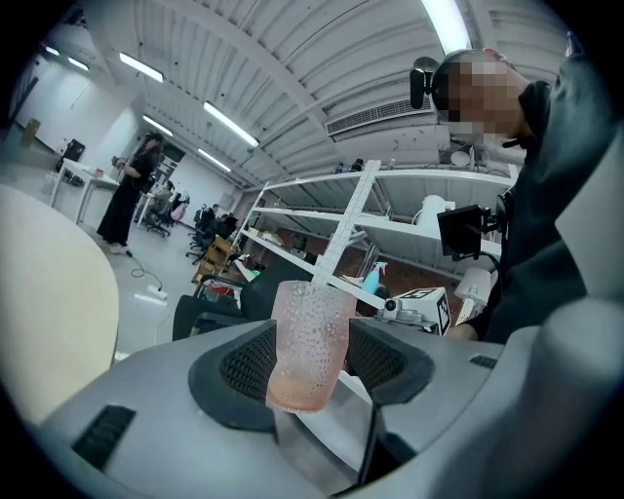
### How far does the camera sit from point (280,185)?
Around 2.09 m.

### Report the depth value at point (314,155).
The depth is 2.63 m.

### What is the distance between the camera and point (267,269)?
The depth is 1.14 m.

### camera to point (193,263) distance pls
That's 2.32 m.

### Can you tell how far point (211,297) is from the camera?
Roughly 1.25 m.

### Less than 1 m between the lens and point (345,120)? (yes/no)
No.

